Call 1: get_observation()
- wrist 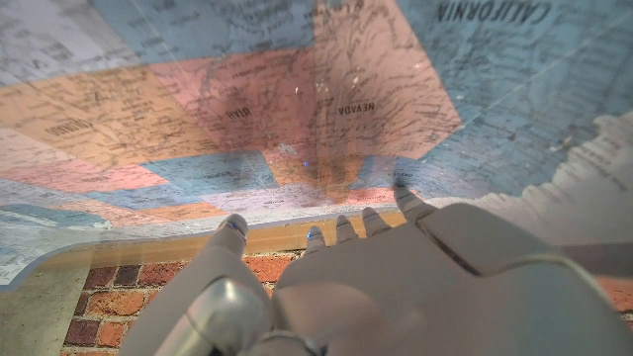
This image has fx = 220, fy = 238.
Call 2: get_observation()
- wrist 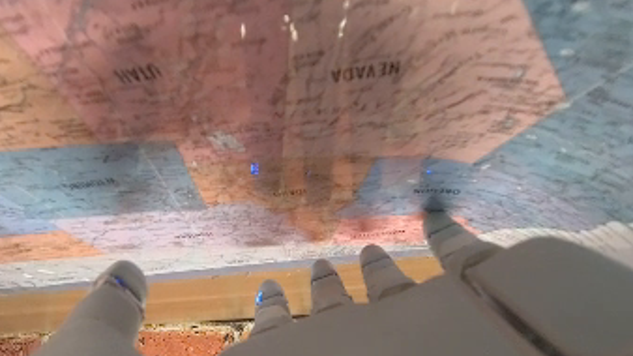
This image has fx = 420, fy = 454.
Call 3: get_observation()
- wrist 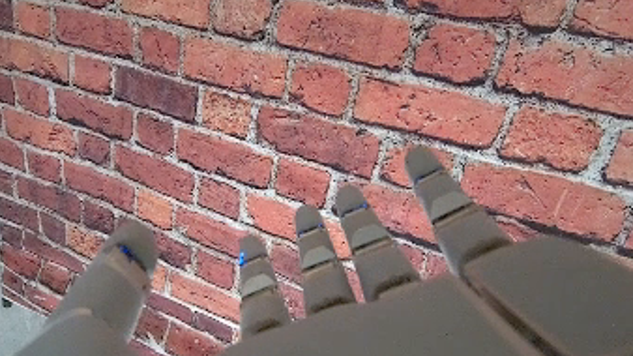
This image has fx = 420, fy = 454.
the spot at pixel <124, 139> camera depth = 724 mm
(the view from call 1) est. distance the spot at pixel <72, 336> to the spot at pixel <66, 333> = 29 mm
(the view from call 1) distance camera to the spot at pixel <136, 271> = 654 mm
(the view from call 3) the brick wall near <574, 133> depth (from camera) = 528 mm
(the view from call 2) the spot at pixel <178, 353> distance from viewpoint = 529 mm
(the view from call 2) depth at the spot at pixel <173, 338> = 537 mm
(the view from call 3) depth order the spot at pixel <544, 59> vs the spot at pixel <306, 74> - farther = the spot at pixel <306, 74>
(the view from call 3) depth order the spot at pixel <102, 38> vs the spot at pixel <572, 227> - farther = the spot at pixel <102, 38>
